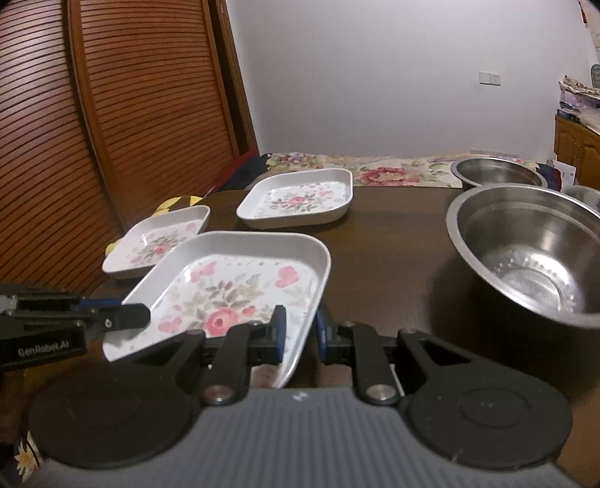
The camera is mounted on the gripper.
**Please tell me the depth of point [104, 166] as seen from the camera. Give it in cm. Round it.**
68 cm

**Is point [360, 74] farther from the camera than point [216, 287]?**
yes

**I need to know: is point [221, 147] nearer the camera than point [233, 472] is?**
no

**Estimate how far from the lens point [327, 422] is. Give it in cm. Round it.**
5 cm

**point [300, 144] further than 100 cm from cam**
yes

**How far is point [360, 74] from point [216, 287]? Give it in cm. Round it.**
211 cm

